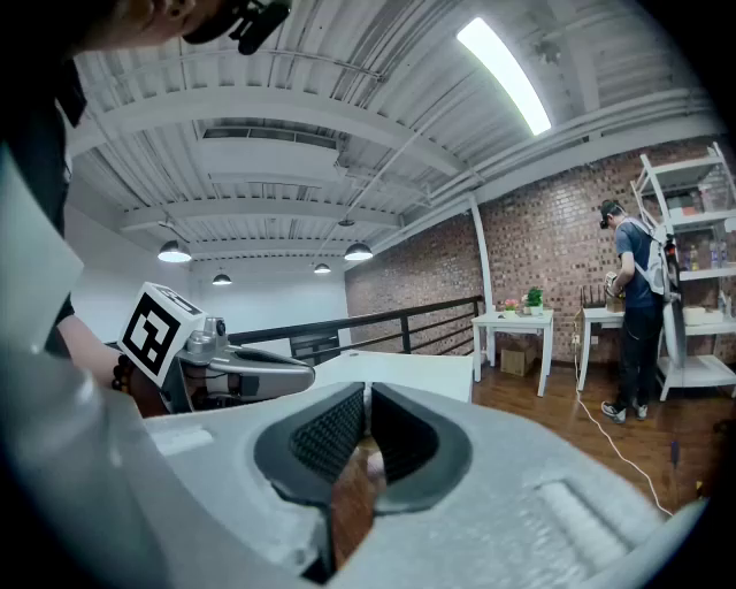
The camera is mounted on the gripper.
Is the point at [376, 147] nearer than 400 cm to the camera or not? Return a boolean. True
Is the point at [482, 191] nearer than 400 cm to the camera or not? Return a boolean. True
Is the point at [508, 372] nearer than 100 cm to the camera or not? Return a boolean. False
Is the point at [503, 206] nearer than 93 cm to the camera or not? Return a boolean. False
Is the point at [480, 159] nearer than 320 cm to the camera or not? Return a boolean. True
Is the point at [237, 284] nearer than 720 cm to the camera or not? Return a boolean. True
